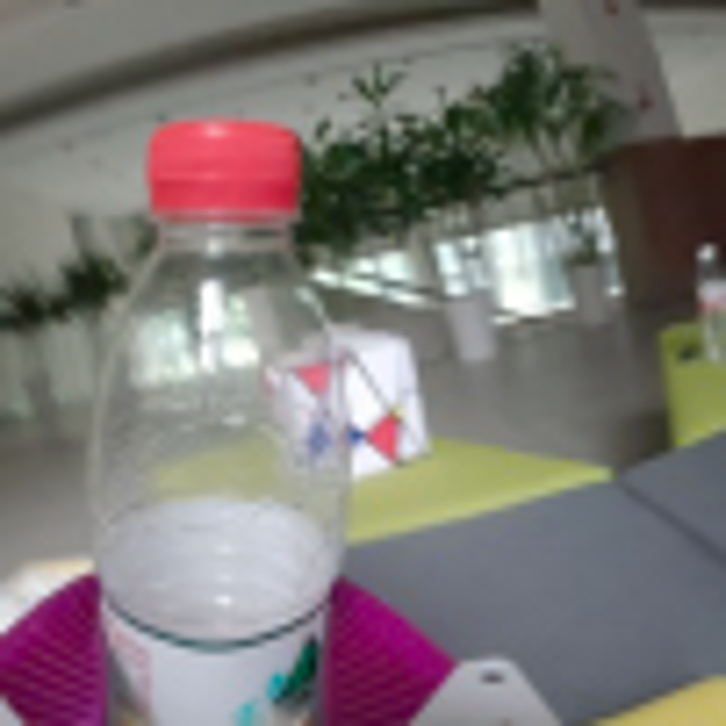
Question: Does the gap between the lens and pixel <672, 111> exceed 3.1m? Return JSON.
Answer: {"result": true}

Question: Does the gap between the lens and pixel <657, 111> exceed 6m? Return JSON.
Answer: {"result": false}

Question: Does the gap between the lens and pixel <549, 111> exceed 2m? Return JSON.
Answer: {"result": true}

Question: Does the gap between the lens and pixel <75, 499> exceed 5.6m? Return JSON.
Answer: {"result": false}

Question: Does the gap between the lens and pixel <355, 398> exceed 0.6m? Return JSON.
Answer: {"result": true}

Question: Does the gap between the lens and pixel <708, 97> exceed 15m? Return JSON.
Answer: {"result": false}

